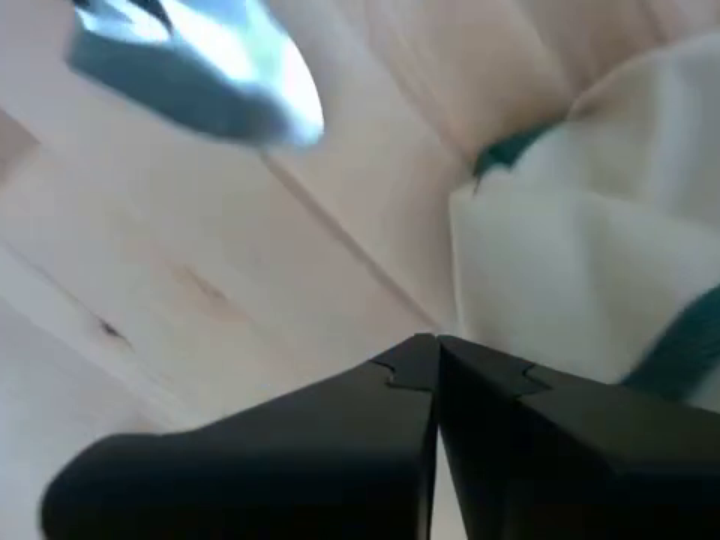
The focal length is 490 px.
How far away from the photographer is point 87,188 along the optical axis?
14.9 cm

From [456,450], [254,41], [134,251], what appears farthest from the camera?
[134,251]

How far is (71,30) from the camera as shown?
0.135m

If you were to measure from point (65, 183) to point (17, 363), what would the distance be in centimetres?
6.2

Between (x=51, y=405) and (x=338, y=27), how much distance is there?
154mm

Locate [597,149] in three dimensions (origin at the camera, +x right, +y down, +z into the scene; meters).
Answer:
(0.076, -0.039, 0.151)

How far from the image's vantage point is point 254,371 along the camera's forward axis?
0.575 feet

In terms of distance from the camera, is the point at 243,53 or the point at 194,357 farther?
the point at 194,357

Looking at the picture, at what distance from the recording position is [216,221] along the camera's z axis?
0.514 feet

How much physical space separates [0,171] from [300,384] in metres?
0.112

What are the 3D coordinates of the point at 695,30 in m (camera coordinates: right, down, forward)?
(0.113, -0.081, 0.156)

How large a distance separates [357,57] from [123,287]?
10.2 cm

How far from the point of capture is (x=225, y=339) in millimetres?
170

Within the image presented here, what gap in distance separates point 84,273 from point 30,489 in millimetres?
85

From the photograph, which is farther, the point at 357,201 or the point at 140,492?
the point at 357,201

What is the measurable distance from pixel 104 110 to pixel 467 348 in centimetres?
12.2

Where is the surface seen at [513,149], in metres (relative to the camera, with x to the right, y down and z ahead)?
(0.050, -0.039, 0.154)

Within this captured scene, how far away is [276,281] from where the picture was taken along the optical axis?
0.166m

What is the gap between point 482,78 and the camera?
0.153 metres

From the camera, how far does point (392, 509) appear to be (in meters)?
0.034

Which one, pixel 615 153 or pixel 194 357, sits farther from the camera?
pixel 194 357

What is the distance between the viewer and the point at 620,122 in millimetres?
154

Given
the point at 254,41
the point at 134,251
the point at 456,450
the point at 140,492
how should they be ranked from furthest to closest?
the point at 134,251 → the point at 254,41 → the point at 456,450 → the point at 140,492
